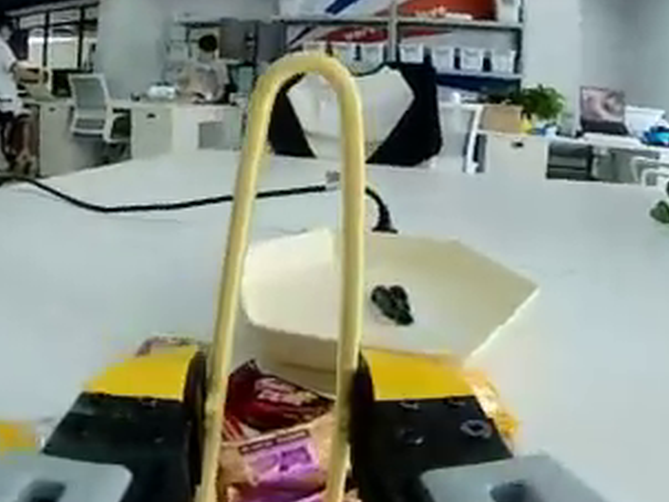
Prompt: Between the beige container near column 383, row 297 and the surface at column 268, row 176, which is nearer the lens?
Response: The beige container near column 383, row 297.

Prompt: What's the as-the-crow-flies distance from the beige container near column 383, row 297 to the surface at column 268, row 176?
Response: 55.9 centimeters.

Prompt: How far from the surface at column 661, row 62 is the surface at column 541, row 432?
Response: 471.1 centimeters.

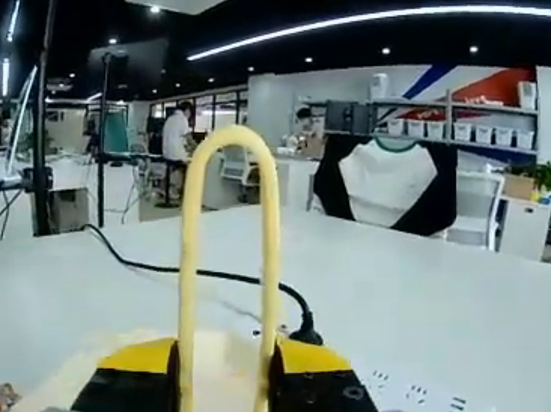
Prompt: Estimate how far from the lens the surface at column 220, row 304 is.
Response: 37.6 centimeters.

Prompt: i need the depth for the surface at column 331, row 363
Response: 8.8 centimeters.

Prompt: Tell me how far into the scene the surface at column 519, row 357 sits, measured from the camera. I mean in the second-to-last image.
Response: 27.6 centimeters.

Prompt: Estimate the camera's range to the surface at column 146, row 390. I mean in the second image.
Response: 6.7 centimeters.

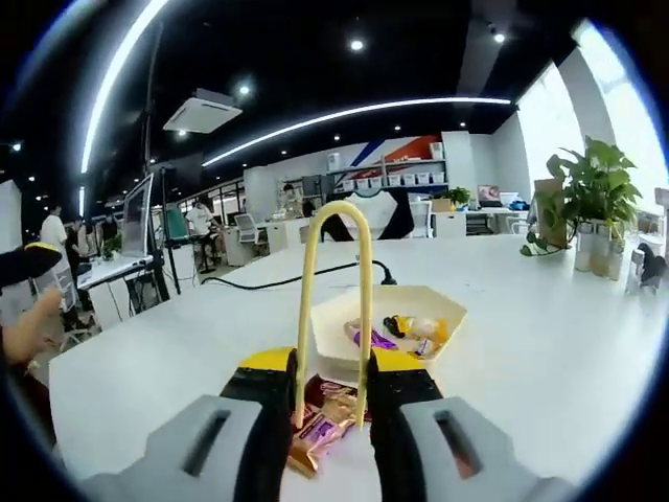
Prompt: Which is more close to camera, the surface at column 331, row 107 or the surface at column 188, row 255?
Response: The surface at column 188, row 255.

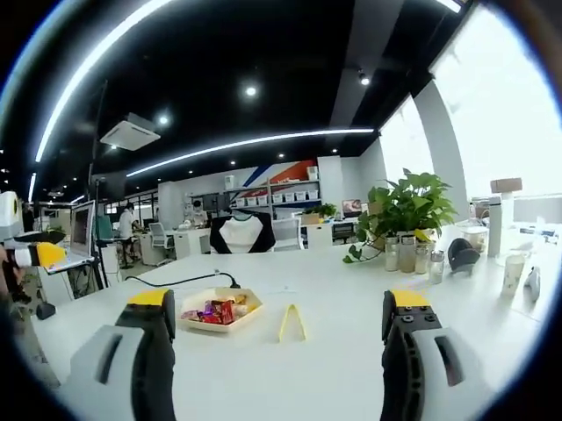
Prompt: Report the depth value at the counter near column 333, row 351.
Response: 23.3 centimeters.

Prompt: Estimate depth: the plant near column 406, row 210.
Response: 51.9 centimeters.

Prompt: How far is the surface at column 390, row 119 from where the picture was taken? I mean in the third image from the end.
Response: 477.0 centimeters.

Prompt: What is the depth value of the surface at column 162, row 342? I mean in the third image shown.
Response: 26.5 centimeters.

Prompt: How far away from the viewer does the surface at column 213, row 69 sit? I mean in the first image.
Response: 433.7 centimeters.

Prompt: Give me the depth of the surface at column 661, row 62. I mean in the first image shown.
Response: 337.2 centimeters.

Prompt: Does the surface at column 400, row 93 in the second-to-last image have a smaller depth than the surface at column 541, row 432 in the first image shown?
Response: No.

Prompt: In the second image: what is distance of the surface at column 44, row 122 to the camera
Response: 63.0 centimeters.

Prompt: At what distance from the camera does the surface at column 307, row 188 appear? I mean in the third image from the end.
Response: 366.2 centimeters.

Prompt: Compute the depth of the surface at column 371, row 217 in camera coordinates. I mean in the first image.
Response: 59.1 centimeters.

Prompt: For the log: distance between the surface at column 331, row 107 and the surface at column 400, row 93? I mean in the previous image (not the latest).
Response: 132.0 centimeters.

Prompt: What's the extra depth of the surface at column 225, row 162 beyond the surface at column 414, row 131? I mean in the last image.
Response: 303.6 centimeters.

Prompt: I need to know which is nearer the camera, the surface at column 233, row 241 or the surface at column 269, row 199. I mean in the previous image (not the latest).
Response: The surface at column 233, row 241.

